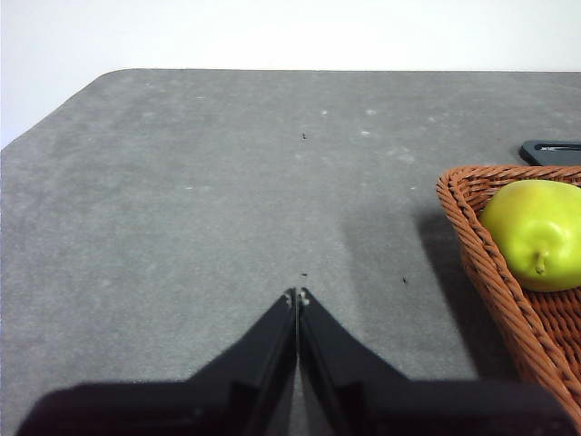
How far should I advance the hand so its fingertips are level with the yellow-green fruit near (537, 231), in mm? 105
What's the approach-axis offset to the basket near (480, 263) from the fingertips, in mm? 90
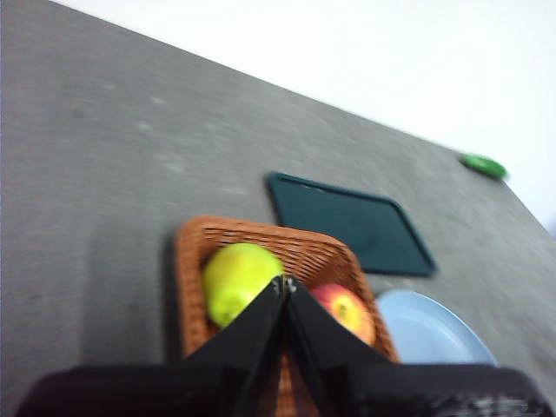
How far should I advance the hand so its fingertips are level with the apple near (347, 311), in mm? 171
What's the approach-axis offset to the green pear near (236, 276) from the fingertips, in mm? 159
